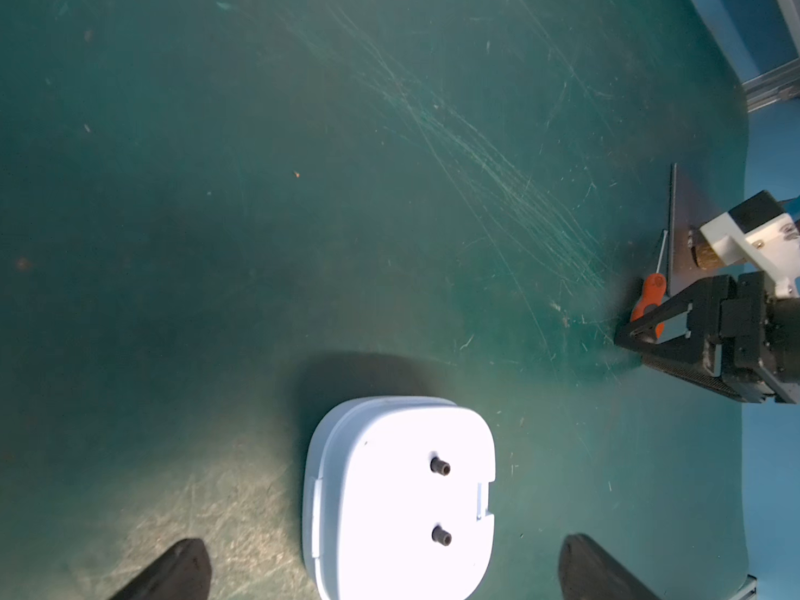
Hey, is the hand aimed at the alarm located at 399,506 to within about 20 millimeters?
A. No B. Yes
A. No
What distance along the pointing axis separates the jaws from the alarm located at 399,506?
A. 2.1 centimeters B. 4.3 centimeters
B. 4.3 centimeters
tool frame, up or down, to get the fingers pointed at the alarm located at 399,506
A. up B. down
B. down
